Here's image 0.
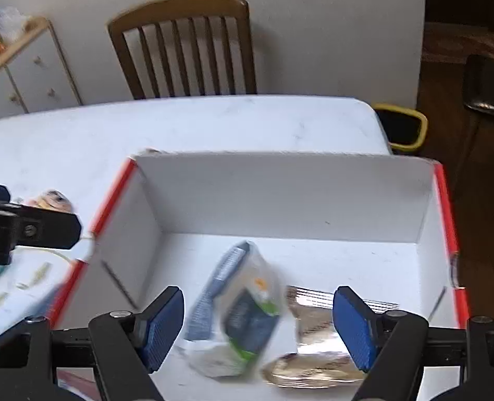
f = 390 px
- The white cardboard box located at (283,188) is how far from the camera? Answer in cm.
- 35.0 cm
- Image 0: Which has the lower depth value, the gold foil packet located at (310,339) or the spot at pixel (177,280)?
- the gold foil packet located at (310,339)
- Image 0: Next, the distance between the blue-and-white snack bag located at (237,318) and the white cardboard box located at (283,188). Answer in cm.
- 12.3 cm
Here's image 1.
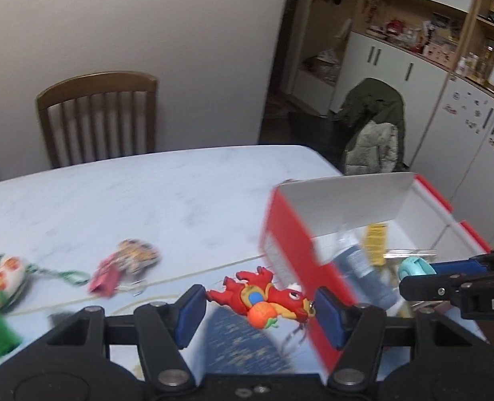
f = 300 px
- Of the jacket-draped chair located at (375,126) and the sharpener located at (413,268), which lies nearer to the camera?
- the sharpener
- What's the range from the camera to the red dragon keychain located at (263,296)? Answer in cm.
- 14.8 cm
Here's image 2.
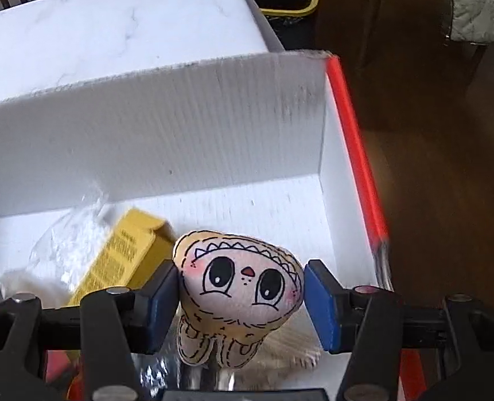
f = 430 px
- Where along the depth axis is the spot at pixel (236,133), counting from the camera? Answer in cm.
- 23.5 cm
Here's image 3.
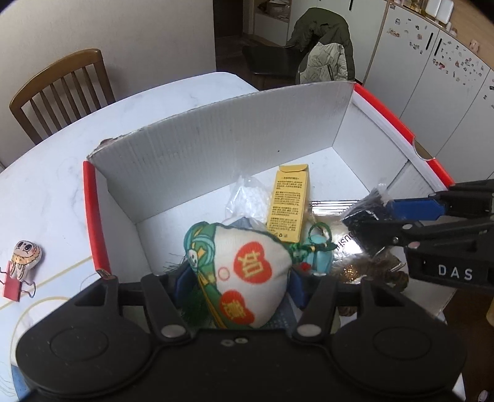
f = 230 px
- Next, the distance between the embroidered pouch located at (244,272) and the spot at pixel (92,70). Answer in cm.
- 99.4 cm
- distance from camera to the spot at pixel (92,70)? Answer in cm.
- 64.2 cm
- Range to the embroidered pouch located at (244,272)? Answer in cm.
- 11.5 cm
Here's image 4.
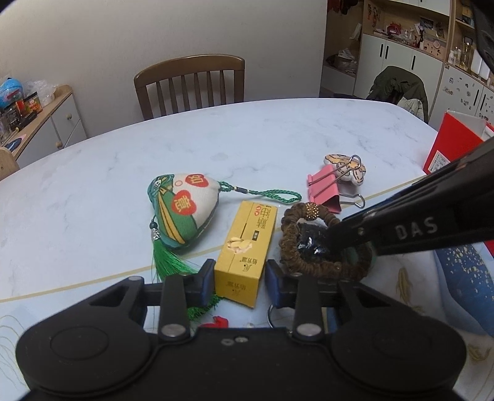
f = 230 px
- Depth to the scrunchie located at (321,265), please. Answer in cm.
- 14.5 cm
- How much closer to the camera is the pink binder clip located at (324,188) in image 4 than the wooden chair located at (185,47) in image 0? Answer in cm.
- 94.9 cm
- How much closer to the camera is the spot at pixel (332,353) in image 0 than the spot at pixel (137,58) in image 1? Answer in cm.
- 73.0 cm
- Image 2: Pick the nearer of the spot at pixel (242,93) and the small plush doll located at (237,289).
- the small plush doll located at (237,289)
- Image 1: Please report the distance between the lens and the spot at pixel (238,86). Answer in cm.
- 127.0 cm
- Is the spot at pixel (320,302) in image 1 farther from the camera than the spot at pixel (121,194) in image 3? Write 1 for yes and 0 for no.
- 0
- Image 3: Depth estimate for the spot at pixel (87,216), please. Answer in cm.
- 12.0 cm
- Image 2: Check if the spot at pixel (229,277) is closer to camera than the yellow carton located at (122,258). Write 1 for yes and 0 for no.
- 1
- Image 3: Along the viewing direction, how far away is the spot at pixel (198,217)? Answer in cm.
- 23.9 cm
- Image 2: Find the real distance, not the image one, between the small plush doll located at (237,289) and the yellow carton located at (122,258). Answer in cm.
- 10.5 cm
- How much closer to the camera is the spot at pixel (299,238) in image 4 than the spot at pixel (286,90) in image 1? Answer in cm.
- 293.2 cm
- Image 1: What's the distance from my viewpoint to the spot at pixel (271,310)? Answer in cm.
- 14.2 cm
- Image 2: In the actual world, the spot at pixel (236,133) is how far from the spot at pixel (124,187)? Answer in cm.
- 8.6 cm
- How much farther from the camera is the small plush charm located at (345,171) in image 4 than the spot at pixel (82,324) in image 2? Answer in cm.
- 14.5 cm
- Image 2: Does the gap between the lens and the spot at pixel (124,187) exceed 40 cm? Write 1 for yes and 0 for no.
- 0
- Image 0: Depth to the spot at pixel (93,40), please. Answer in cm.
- 124.0 cm
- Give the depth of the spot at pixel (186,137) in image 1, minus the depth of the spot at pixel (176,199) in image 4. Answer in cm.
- 113.6 cm
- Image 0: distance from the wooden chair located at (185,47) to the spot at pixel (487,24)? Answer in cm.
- 248.1 cm
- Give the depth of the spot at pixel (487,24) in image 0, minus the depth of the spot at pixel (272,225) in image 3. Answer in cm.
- 213.0 cm
